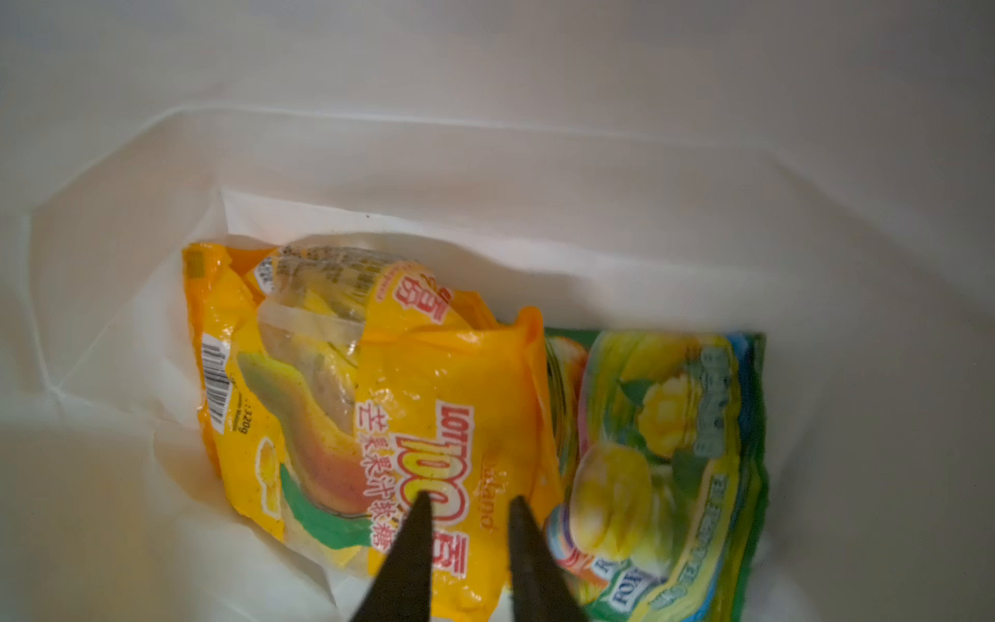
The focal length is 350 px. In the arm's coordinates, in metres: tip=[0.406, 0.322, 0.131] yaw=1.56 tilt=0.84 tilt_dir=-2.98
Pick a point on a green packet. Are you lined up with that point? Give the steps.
Green packet: at (662, 448)
Where the gripper would land, going straight down: (500, 497)
Gap right in the picture ≈ 0.061 m
Gap up in the picture ≈ 0.017 m
Picture right, in the arm's axes = (cos(yaw), sin(yaw)) = (cos(1.56), sin(1.56)) = (0.011, 1.000)
Picture up, in the arm's axes = (-sin(yaw), cos(yaw)) = (-1.000, 0.011)
Move = gap right × picture right + gap up × picture up = 0.061 × (0.011, 1.000) + 0.017 × (-1.000, 0.011) = (-0.016, 0.061) m
Goal = tip + move = (0.406, 0.322) + (-0.016, 0.061) = (0.390, 0.383) m
Length of the move = √((-0.016)² + 0.061²) = 0.063 m
Lined up (within 0.02 m)? 0.063 ≥ 0.02, so no
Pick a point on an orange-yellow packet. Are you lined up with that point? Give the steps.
Orange-yellow packet: at (377, 408)
Where the gripper would land, going straight down: (500, 497)
Gap right in the picture ≈ -0.045 m
Gap up in the picture ≈ 0.030 m
Picture right, in the arm's axes = (cos(yaw), sin(yaw)) = (cos(1.56), sin(1.56)) = (0.011, 1.000)
Picture up, in the arm's axes = (-sin(yaw), cos(yaw)) = (-1.000, 0.011)
Move = gap right × picture right + gap up × picture up = -0.045 × (0.011, 1.000) + 0.030 × (-1.000, 0.011) = (-0.030, -0.045) m
Goal = tip + move = (0.406, 0.322) + (-0.030, -0.045) = (0.376, 0.277) m
Length of the move = √((-0.030)² + (-0.045)²) = 0.054 m
Lined up (within 0.02 m)? 0.054 ≥ 0.02, so no
